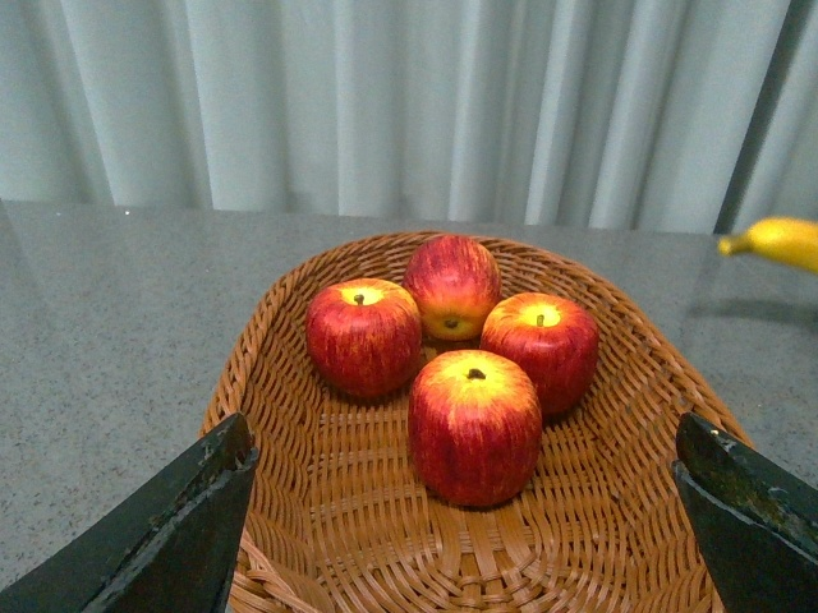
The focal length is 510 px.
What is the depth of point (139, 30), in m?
0.587
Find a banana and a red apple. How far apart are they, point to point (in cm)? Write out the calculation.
Banana: pixel (782, 239), depth ≈ 39.5 cm
Red apple: pixel (546, 332), depth ≈ 28.1 cm
Gap across the image ≈ 22.7 cm
Depth gap = 39.5 - 28.1 = 11.4 cm
Straight-line distance = √(gap across the image² + depth gap²) = √(22.7² + 11.4²) = 25.4 cm
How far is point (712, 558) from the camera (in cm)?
8.8
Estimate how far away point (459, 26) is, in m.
0.555
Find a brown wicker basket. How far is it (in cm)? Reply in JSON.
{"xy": [348, 535], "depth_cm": 23.7}
